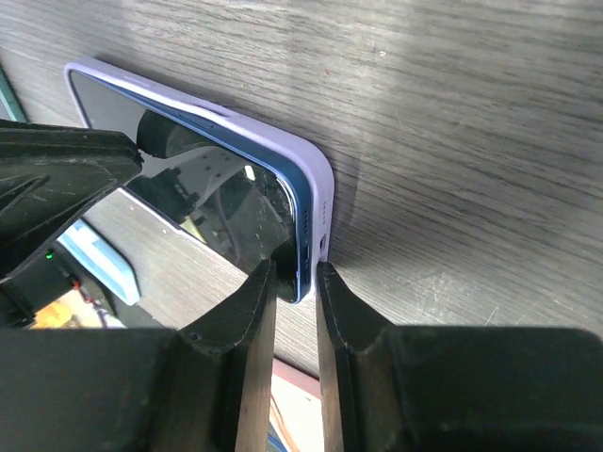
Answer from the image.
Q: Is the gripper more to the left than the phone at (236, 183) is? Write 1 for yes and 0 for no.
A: 0
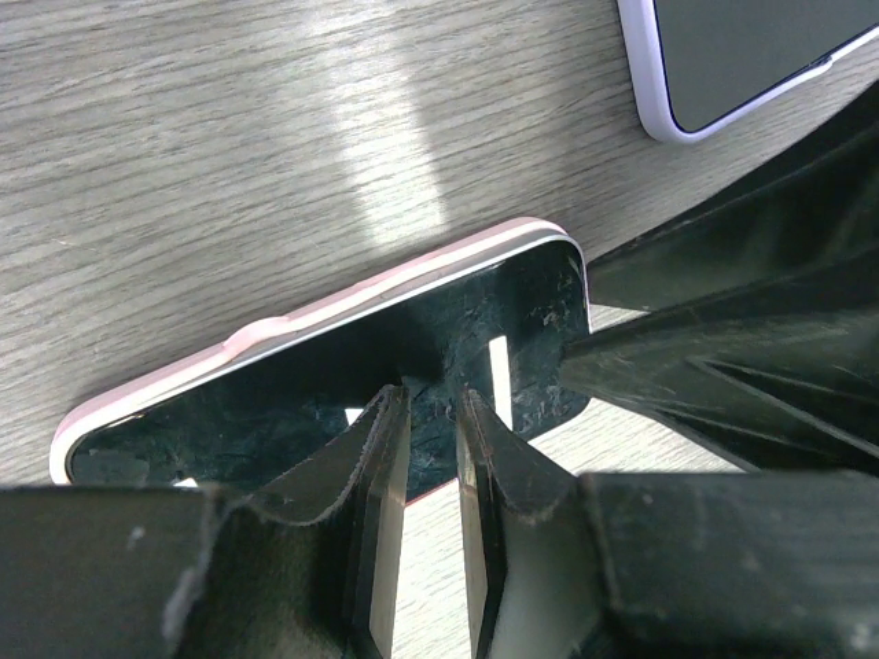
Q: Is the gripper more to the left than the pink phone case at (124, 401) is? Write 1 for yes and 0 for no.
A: 0
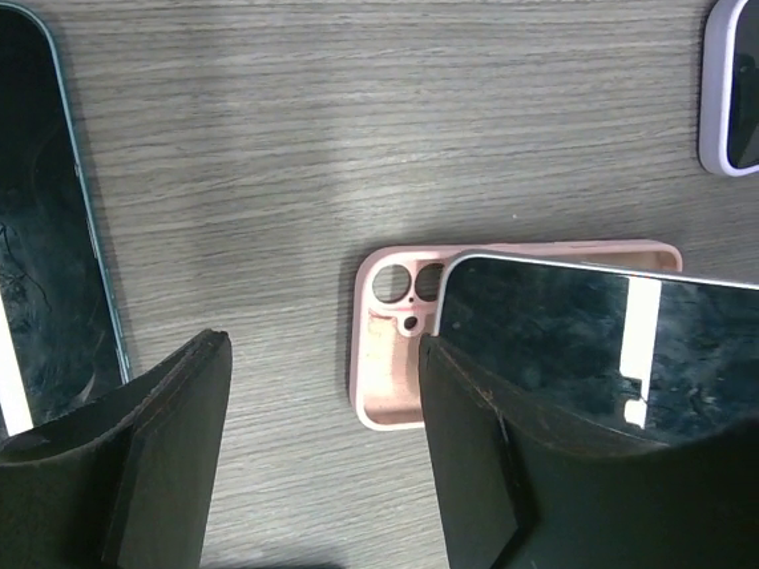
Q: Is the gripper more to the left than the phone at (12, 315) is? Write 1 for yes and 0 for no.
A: 0
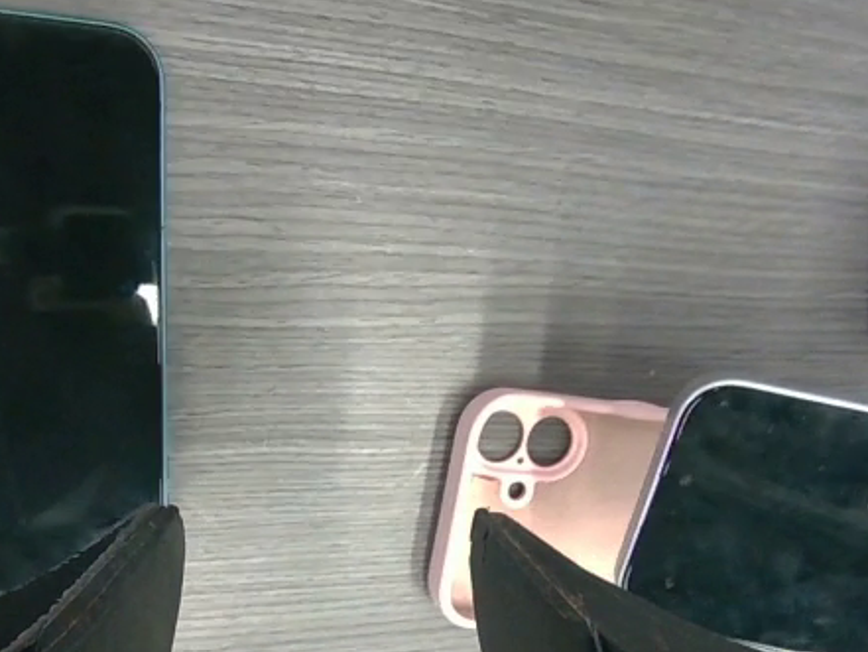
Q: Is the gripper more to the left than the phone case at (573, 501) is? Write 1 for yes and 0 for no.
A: 1
